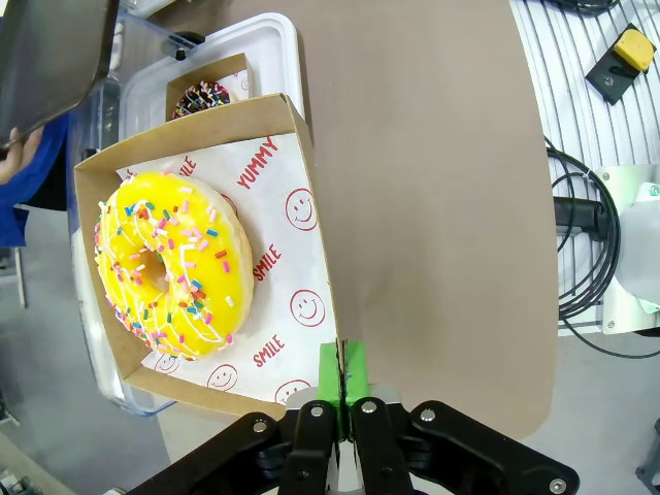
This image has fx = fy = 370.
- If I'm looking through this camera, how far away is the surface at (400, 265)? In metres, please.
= 0.392
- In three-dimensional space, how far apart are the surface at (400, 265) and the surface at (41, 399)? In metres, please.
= 3.424
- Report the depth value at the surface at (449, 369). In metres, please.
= 0.383
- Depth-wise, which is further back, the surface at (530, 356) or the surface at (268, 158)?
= surface at (530, 356)
